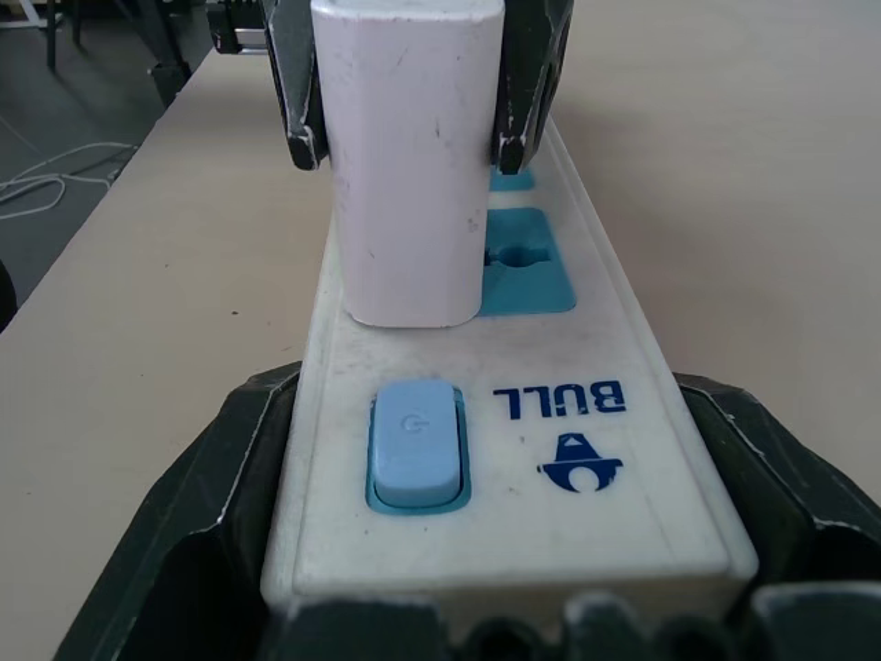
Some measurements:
How wide does the hand have to open to take the blue switch in cm? Number only.

1.2

Q: distance between the blue switch and the power strip in cm? Number only.

1.6

Can u tell how long the blue switch is
Use cm. Number only.

1.7

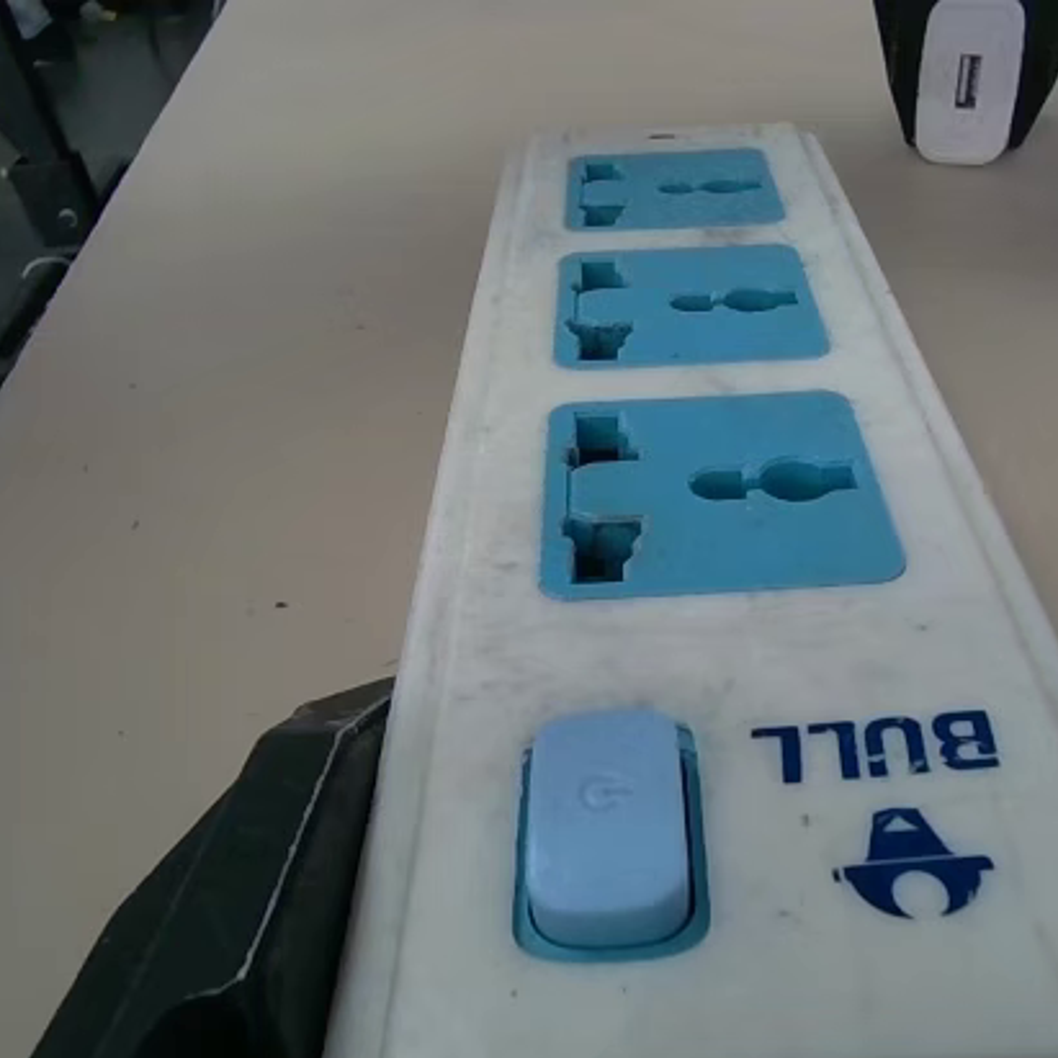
How wide does the hand have to open to take the switch in cm? Number only.

1.0

Q: distance between the charger and the switch in cm? Number only.

22.8

Can u tell how long the switch is
Use cm. Number only.

1.6

